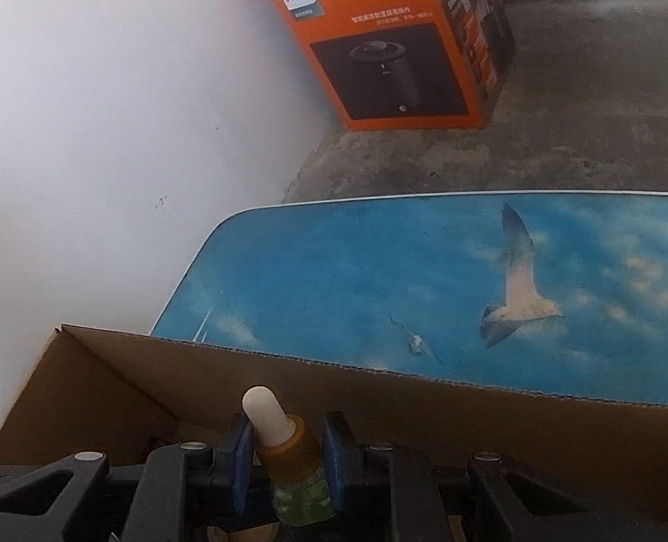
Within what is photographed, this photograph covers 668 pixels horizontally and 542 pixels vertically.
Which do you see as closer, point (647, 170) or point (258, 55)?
point (647, 170)

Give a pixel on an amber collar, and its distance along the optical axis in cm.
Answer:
[284, 450], 12.2 cm

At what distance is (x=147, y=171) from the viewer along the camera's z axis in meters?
0.910

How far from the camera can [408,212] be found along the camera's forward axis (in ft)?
1.148

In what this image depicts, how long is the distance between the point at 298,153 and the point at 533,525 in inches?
50.13

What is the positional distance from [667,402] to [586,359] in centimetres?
5.0

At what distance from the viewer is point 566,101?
1.052 m

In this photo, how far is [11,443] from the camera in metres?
0.202

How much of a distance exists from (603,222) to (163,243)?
860mm

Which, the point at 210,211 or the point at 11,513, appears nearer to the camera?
the point at 11,513

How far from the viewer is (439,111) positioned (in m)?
1.138

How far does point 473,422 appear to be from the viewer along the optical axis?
0.132 m

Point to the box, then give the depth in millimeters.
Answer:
[485, 411], 125 millimeters

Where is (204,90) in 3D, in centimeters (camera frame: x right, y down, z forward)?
(-28.4, -41.3, 101.3)

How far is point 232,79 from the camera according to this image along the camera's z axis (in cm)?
107.9

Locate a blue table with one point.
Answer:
[615, 270]

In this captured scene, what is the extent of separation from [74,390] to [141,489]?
7.96 inches

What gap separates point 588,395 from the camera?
209 millimetres

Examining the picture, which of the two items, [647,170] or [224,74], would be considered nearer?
[647,170]

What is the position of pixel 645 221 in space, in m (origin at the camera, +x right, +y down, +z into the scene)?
(0.190, -0.034, 0.250)
